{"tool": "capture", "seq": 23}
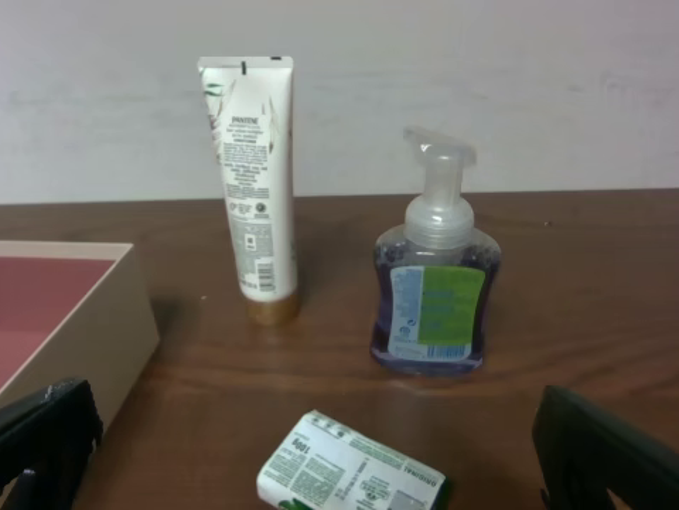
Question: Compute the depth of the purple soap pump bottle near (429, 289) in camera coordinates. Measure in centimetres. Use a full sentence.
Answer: From where the picture was taken, the purple soap pump bottle near (429, 289) is about 29.4 centimetres away.

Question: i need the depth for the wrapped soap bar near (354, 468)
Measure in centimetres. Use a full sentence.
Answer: The camera is separated from the wrapped soap bar near (354, 468) by 24.1 centimetres.

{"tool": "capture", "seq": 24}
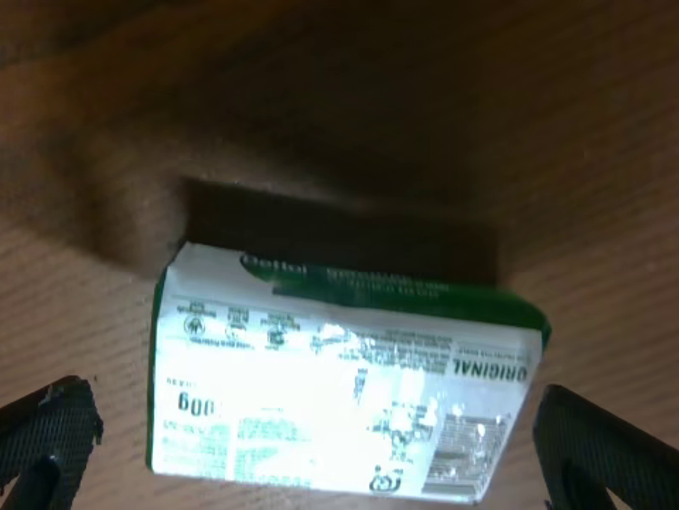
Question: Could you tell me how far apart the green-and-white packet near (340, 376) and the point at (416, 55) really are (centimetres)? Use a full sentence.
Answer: The vector from the green-and-white packet near (340, 376) to the point at (416, 55) has a length of 7.5 centimetres.

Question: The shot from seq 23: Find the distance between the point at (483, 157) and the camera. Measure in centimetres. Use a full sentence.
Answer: The camera is separated from the point at (483, 157) by 60.0 centimetres.

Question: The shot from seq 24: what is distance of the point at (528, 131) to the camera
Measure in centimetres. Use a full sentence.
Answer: The distance between the lens and the point at (528, 131) is 11.6 centimetres.

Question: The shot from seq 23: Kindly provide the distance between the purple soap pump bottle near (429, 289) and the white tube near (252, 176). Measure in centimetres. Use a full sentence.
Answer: The distance separating the purple soap pump bottle near (429, 289) and the white tube near (252, 176) is roughly 14.6 centimetres.

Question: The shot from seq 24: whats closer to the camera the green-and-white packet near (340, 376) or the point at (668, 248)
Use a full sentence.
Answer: Depth-wise, of the green-and-white packet near (340, 376) and the point at (668, 248), the nearer is the green-and-white packet near (340, 376).

